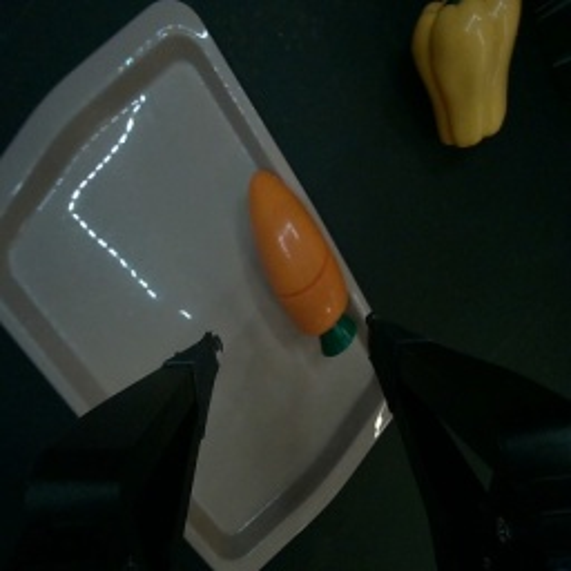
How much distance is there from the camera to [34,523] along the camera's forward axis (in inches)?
2.70

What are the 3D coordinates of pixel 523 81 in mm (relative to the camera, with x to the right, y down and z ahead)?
(136, -89, 199)

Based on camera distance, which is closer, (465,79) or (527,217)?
(465,79)

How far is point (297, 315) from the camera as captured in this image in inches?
6.88

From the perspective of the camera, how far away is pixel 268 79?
18.3 cm

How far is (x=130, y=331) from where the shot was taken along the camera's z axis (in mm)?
186

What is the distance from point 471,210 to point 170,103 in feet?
0.573

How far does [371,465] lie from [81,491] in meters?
0.188

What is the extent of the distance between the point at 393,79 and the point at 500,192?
0.083m

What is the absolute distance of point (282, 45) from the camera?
0.595ft

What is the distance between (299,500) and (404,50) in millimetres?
201

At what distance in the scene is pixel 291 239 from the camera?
0.541ft

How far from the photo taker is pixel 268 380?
0.202 metres

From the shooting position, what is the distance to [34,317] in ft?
0.564

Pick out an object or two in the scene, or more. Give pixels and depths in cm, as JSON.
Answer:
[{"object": "pale pink tray", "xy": [134, 201], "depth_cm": 17.8}, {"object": "carrot", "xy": [297, 250], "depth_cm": 16.5}]

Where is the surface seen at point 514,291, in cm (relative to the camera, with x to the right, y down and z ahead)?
(14.2, 0.1, 21.7)
